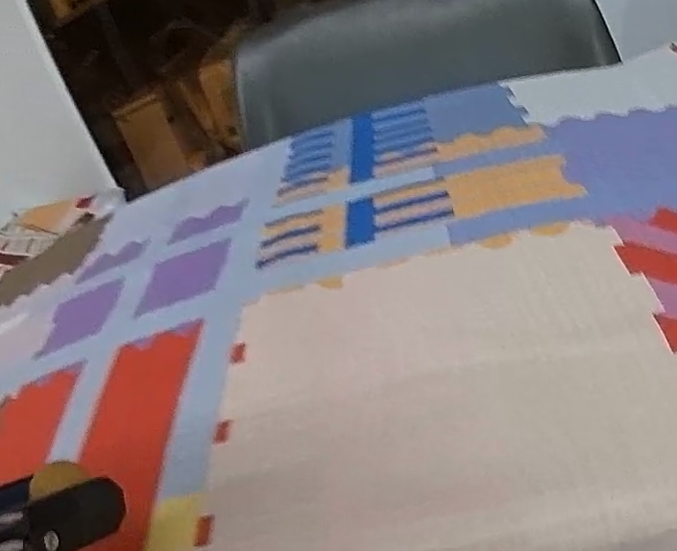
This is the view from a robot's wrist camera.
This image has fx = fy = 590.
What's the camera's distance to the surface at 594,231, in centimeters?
Around 27.4 centimeters.
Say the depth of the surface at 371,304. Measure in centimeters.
Roughly 27.8 centimeters.
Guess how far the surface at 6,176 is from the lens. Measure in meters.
That's 1.505 meters.
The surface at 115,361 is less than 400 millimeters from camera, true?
Yes.
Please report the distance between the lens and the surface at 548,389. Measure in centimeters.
Estimated at 20.1 centimeters.
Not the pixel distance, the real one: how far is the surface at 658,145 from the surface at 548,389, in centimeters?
It's about 22.3 centimeters.
